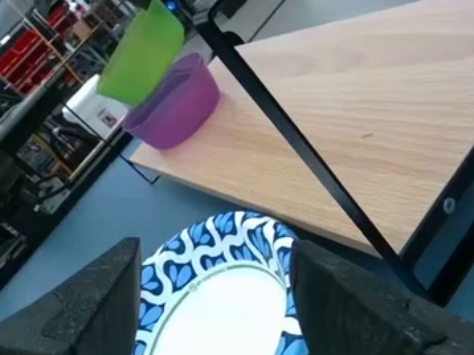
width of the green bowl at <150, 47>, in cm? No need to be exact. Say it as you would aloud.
six centimetres
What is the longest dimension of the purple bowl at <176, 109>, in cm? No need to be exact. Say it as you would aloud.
eleven centimetres
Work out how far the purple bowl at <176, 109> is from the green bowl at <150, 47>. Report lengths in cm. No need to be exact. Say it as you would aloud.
seven centimetres
